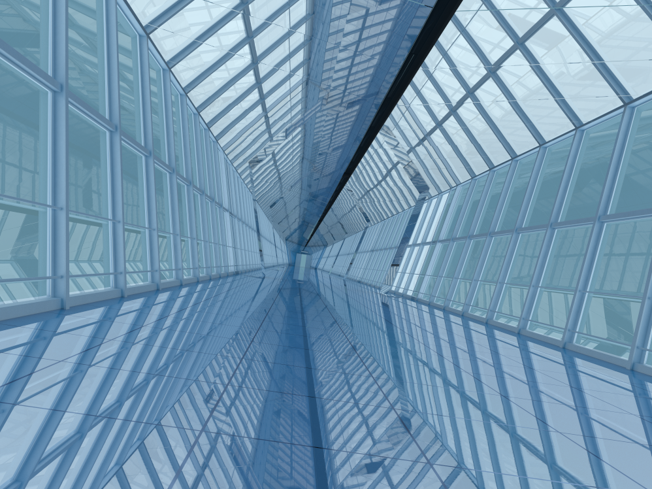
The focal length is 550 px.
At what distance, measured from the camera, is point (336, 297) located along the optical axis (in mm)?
15802

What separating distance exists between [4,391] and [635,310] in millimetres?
36303

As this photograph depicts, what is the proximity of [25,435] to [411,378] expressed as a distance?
3166 millimetres

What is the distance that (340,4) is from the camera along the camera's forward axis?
6192 millimetres

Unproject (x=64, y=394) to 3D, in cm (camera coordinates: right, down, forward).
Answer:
(-126, 68, 301)

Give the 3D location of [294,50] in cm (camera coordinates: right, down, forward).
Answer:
(-50, -296, 827)

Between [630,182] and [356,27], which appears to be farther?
[630,182]

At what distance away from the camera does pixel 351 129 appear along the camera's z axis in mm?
12010

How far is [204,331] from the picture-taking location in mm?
5883

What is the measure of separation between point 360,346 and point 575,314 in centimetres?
543

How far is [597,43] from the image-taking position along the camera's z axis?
22.7ft

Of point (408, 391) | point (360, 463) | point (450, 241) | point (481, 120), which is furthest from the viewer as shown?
point (450, 241)

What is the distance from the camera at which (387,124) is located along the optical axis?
11.0m

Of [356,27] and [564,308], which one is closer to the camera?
[356,27]

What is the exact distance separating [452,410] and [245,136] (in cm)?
1422

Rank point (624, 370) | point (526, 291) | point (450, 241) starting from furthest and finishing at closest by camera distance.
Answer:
point (526, 291) > point (450, 241) > point (624, 370)

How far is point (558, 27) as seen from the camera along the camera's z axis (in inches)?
246

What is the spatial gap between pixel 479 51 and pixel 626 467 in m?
5.13

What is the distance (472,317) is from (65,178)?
11747 millimetres

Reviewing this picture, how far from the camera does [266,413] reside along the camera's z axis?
10.6ft

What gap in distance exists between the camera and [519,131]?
1239cm

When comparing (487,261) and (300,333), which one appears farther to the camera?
(487,261)

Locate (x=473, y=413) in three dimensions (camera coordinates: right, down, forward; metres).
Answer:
(0.93, 1.01, 4.00)
